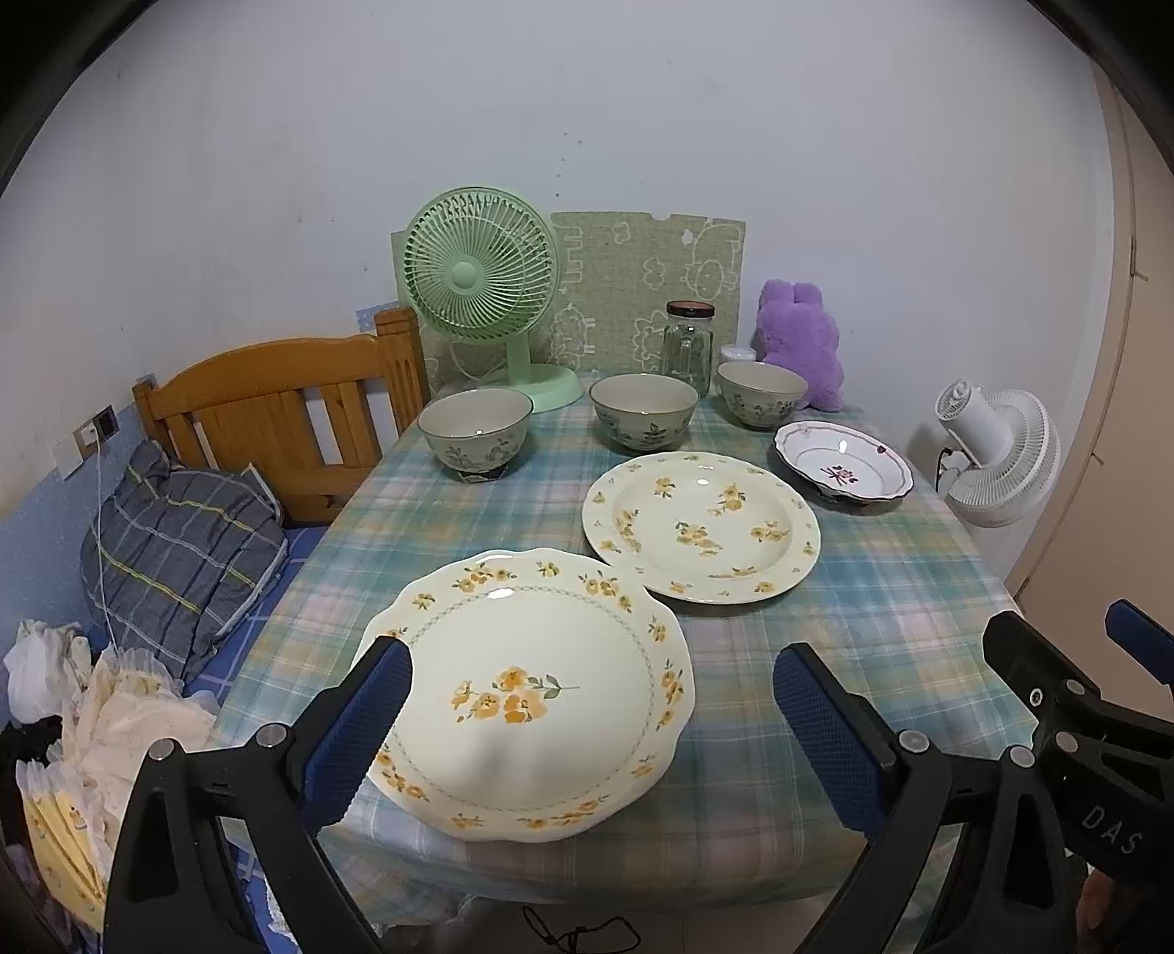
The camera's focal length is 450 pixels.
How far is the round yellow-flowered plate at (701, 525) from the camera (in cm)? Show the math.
Real size ~ 20.2 cm
Opposite edges: (584, 503), (819, 552)
Size in the image = sqrt((819 - 584)**2 + (552 - 503)**2) = 240 px
Distance from the camera = focal length * real size / size in the image = 450 * 20.2 / 240 = 37.9 cm
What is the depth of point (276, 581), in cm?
75.2
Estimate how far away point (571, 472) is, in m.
0.490
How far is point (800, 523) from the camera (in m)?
0.361
